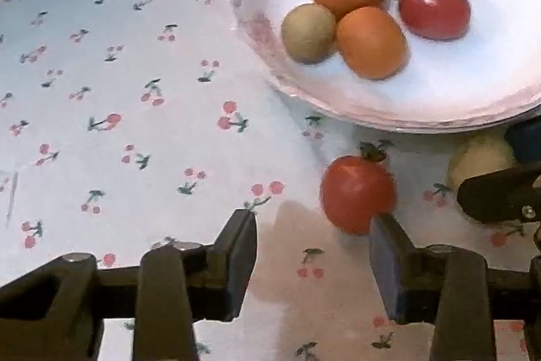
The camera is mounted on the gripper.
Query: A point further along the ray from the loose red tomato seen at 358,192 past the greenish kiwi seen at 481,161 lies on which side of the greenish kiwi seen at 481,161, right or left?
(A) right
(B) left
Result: A
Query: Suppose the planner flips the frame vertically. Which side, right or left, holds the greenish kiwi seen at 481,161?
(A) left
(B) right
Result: B
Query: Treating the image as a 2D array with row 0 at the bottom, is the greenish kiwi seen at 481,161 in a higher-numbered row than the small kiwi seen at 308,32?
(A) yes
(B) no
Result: B
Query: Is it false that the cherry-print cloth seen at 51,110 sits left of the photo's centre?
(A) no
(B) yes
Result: A
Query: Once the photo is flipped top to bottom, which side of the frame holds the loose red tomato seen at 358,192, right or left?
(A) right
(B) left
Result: A
